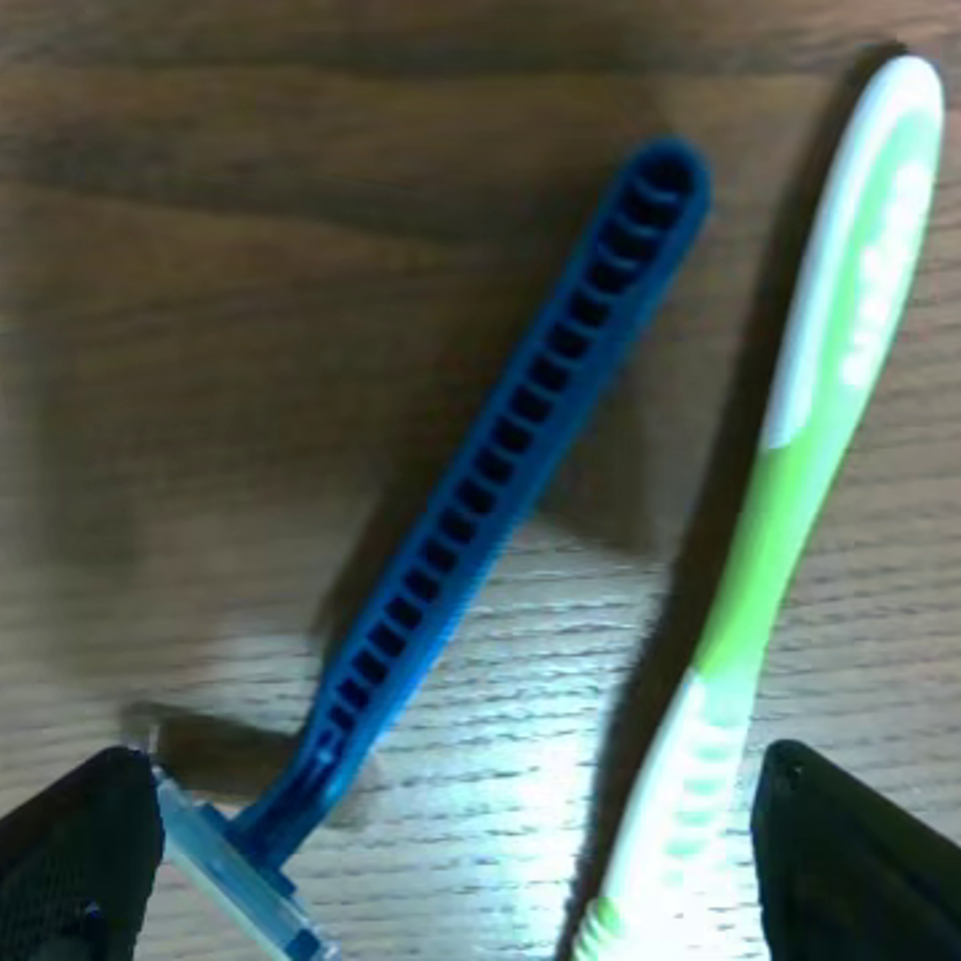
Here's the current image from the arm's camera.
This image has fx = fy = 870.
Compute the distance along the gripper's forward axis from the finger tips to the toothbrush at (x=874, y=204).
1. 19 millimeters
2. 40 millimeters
2.
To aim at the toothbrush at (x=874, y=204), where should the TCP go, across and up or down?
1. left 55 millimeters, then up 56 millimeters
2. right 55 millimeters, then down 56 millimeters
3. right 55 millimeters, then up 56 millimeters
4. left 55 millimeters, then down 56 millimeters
3.
